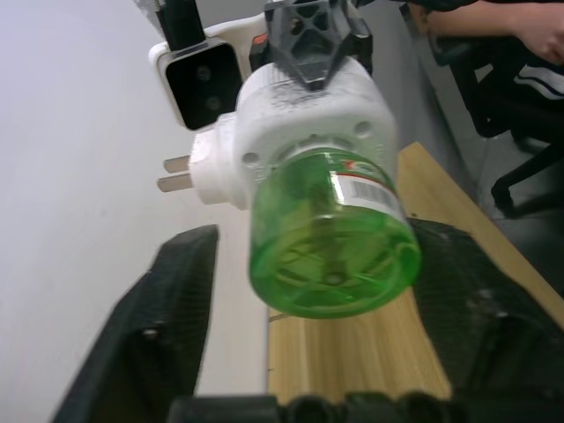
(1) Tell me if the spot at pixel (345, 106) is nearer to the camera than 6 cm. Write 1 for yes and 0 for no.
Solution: 0
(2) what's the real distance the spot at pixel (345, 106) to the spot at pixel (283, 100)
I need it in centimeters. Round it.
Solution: Roughly 2 cm
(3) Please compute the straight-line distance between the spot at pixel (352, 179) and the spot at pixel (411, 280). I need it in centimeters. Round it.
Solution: Roughly 3 cm
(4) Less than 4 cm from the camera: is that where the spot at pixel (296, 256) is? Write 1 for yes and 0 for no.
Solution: 0
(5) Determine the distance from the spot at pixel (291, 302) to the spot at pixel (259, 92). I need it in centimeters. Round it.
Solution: Roughly 7 cm
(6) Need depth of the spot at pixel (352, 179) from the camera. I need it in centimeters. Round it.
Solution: Roughly 9 cm
